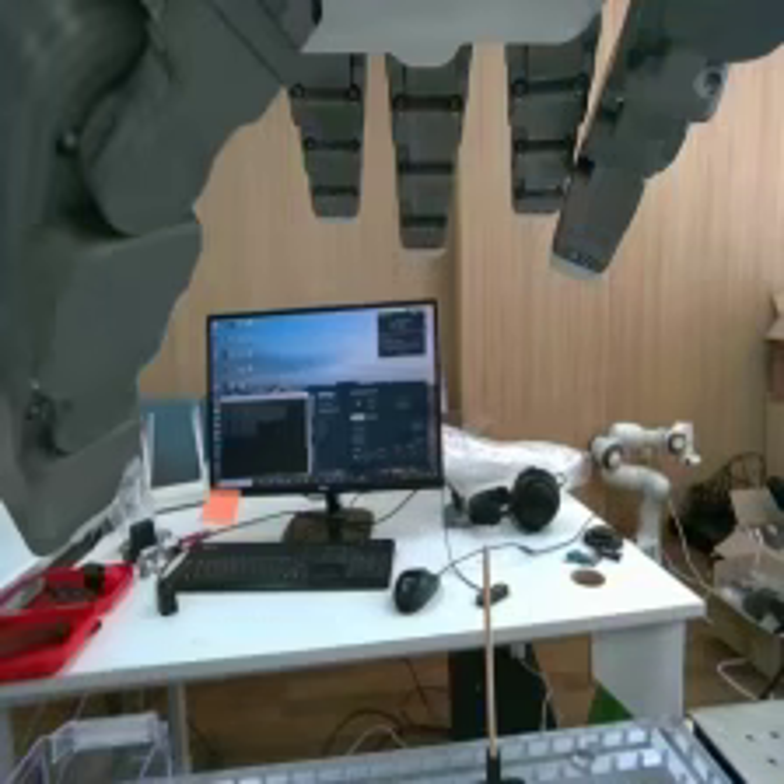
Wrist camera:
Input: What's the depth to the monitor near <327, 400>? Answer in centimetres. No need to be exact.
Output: Around 111 centimetres.
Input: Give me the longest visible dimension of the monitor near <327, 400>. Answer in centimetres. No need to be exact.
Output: Somewhere around 54 centimetres.
